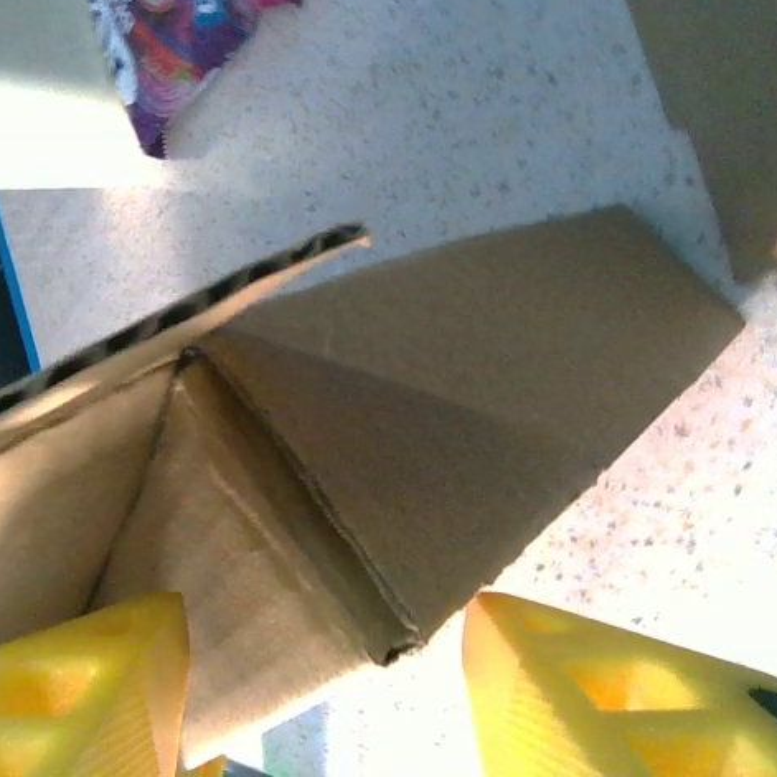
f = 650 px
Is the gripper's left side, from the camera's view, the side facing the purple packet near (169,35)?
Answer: yes
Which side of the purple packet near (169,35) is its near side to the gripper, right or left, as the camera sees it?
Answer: right
